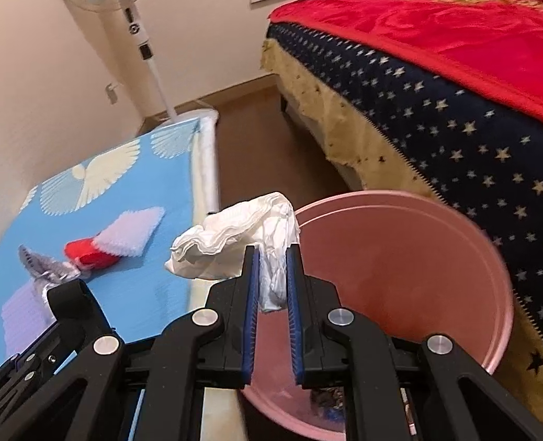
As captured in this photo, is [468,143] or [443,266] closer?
[468,143]

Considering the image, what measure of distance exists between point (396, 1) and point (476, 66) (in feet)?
1.212

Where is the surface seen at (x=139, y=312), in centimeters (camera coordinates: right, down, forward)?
(-12.6, 9.2, 28.6)

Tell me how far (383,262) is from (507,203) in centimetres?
18.8

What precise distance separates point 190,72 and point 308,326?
1627 millimetres

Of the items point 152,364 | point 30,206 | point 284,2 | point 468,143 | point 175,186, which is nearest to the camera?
point 152,364

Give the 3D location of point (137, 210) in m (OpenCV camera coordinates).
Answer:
(-0.185, -0.010, 0.420)

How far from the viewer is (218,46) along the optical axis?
1.412 m

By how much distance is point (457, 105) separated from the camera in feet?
0.728

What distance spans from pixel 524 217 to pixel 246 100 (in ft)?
5.146

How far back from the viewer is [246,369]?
70mm

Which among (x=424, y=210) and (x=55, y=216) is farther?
(x=55, y=216)

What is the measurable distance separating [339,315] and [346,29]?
1.580ft

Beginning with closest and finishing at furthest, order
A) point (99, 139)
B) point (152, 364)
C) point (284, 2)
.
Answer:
point (152, 364) < point (99, 139) < point (284, 2)

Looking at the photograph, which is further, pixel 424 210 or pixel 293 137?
pixel 293 137

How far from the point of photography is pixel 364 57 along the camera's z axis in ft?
1.180

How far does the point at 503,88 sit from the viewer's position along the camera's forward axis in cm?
18.1

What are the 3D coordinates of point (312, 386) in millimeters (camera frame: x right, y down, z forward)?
(10, 41, 71)

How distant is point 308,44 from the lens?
57.1 cm

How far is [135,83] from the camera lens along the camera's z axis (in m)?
1.428

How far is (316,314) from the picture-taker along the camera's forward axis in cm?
8.6

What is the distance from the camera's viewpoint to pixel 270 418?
0.192 metres

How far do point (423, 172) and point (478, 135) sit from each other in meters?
0.107
